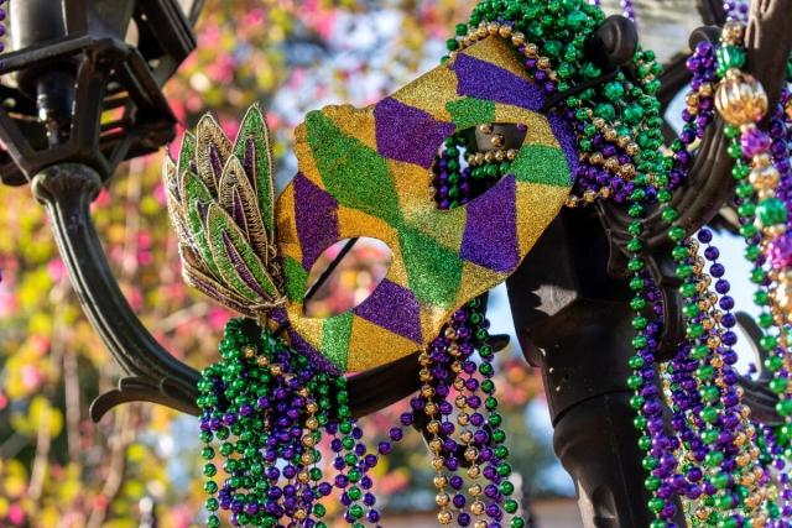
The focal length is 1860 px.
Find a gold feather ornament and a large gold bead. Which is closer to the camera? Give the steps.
Gold feather ornament: at (228, 214), depth ≈ 108.8 cm
Large gold bead: at (740, 99), depth ≈ 93.4 cm
Compare the depths: 93.4 < 108.8
Closer: large gold bead
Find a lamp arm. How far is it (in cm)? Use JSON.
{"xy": [129, 327], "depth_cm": 118.3}
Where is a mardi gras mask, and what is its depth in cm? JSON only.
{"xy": [370, 204], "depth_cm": 109.7}
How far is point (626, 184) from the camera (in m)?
1.058
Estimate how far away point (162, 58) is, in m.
1.337
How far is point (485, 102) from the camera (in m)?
1.092
